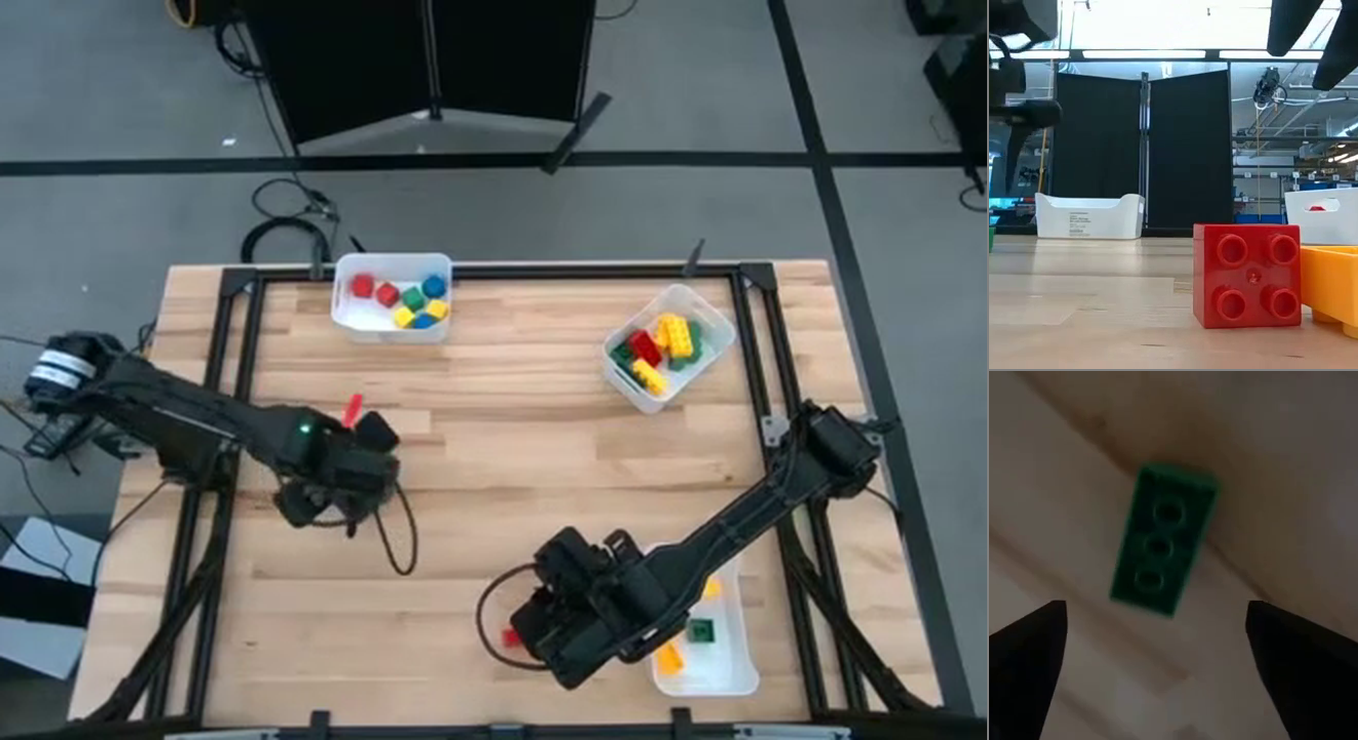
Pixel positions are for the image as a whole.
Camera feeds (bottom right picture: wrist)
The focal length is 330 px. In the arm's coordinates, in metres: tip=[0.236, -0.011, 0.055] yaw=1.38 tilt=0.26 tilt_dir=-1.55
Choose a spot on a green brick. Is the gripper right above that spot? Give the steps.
Green brick: pixel (1163, 550)
Spot straight below the gripper: (1181, 571)
Offset right in the image ≈ -0.007 m
Offset up in the image ≈ 0.010 m
Image right, in the arm's axes = (cos(yaw), sin(yaw)) = (cos(1.38), sin(1.38)) = (0.190, 0.982)
Image up, in the arm's axes = (-sin(yaw), cos(yaw)) = (-0.982, 0.190)
Move = offset right × image right + offset up × image up = -0.007 × (0.190, 0.982) + 0.010 × (-0.982, 0.190) = (-0.011, -0.005) m
New position = tip + move = (0.236, -0.011) + (-0.011, -0.005) = (0.225, -0.016) m
Length of the move = √((-0.011)² + (-0.005)²) = 0.012 m
Lined up (within 0.02 m)? 0.012 < 0.02, so yes
